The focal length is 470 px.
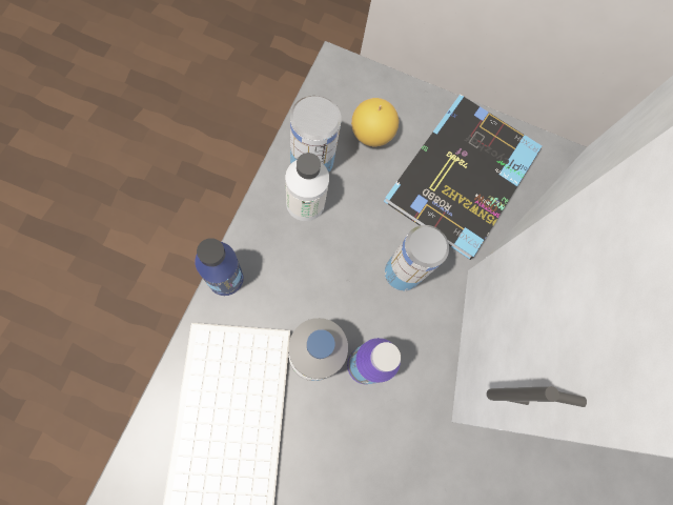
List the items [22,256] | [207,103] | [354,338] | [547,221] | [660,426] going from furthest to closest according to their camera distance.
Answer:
1. [207,103]
2. [22,256]
3. [354,338]
4. [547,221]
5. [660,426]

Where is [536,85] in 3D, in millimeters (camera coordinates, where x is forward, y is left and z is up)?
(1161, -493, 410)

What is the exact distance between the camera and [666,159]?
0.319m

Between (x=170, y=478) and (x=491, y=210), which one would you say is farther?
(x=491, y=210)

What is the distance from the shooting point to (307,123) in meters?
0.597

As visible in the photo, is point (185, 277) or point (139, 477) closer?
point (139, 477)

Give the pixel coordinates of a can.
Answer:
[416, 257]

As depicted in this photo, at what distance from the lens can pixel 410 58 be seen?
1.241 meters

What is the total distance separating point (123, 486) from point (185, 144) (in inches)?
41.76

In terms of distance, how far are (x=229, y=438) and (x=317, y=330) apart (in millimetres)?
196

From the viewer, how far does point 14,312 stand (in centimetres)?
123.2

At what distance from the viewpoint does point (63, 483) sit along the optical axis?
3.708ft

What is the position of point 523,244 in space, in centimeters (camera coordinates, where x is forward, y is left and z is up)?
(51.8, -20.5, 0.9)

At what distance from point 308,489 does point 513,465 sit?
26.9cm

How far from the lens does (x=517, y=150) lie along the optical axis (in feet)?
2.429

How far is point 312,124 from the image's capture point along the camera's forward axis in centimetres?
59.8

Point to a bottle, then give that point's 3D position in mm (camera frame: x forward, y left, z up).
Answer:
(374,362), at (495, -40, -115)

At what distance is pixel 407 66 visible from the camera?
4.176ft

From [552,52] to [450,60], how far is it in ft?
0.792
